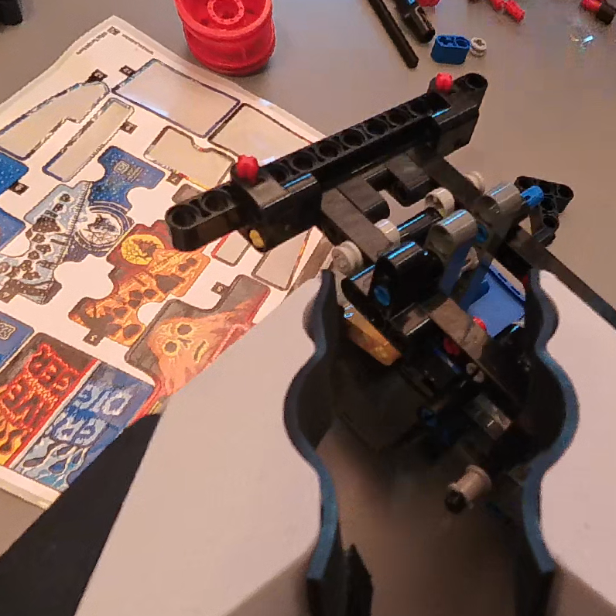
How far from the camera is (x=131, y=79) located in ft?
0.73

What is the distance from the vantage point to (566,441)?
0.08m

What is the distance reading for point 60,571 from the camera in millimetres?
75

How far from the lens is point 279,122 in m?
0.23

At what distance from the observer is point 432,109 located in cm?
16.6

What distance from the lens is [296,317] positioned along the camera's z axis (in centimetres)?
11.8

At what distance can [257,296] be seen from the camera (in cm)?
18.9

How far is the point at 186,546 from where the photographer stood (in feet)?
0.25
